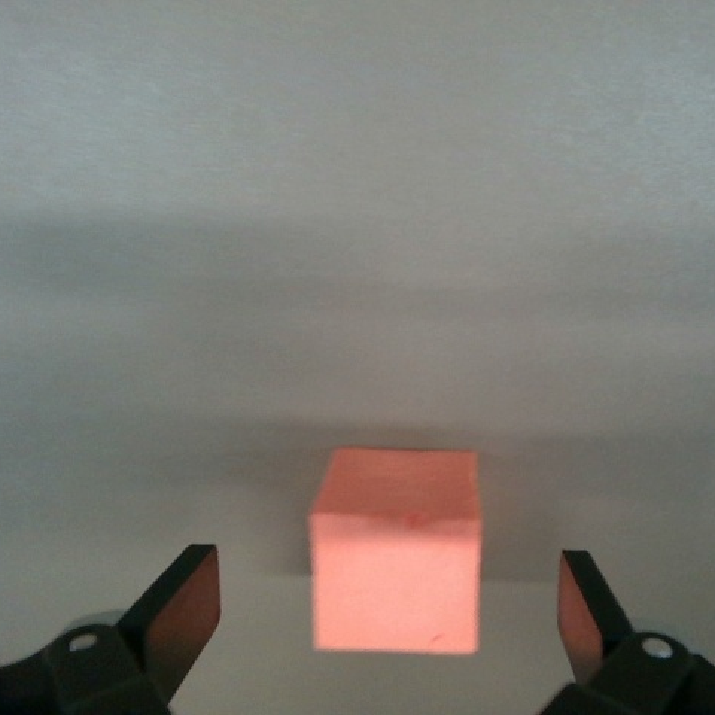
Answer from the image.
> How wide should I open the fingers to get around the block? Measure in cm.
5.9
